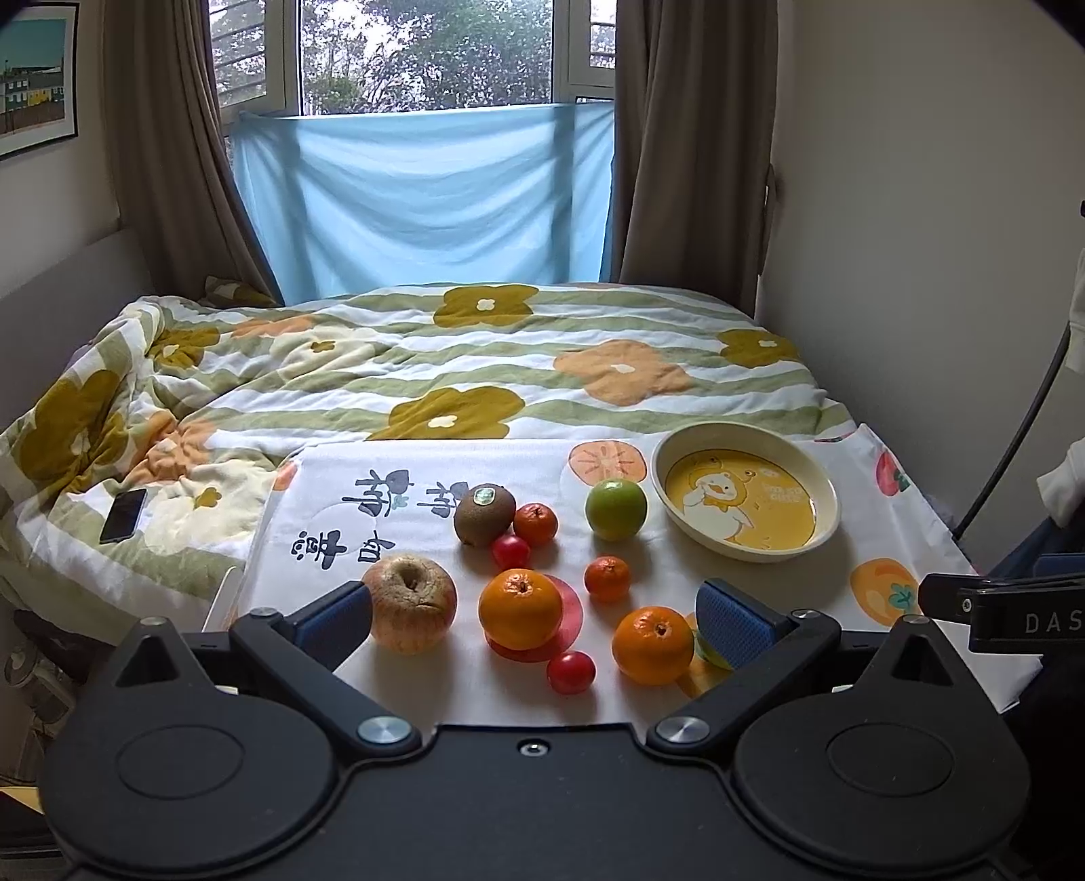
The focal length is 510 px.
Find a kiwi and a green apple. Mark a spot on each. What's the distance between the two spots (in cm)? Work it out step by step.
Kiwi: pixel (483, 515), depth ≈ 42.3 cm
Green apple: pixel (616, 506), depth ≈ 42.2 cm
Gap across the image ≈ 11.2 cm
Depth gap = 42.3 - 42.2 = 0.1 cm
Distance = sqrt(gap across the image^2 + depth gap^2) = sqrt(11.2^2 + 0.1^2) = 11.2 cm
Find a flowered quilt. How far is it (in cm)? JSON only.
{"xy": [190, 402], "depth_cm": 95.4}
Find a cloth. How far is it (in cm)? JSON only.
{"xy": [695, 99], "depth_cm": 115.2}
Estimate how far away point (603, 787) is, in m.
0.05
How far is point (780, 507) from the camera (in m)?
0.47
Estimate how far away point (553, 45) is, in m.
1.20
